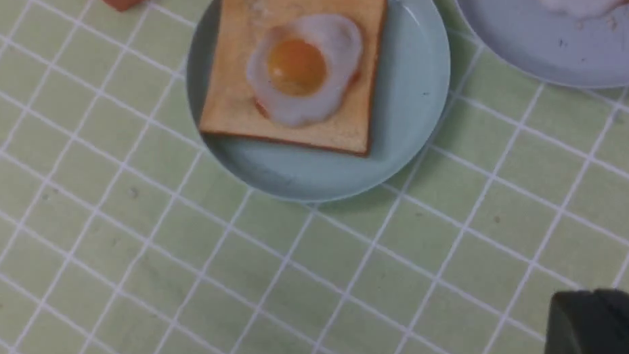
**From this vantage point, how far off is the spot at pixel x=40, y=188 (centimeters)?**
approximately 47.9 cm

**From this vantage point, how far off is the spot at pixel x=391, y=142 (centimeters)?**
approximately 41.8 cm

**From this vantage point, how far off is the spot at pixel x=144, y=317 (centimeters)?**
approximately 44.0 cm

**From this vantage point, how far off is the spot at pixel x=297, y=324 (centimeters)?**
approximately 41.4 cm

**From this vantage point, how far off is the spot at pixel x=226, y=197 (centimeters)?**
approximately 44.4 cm

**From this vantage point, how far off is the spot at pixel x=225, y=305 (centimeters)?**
approximately 42.8 cm

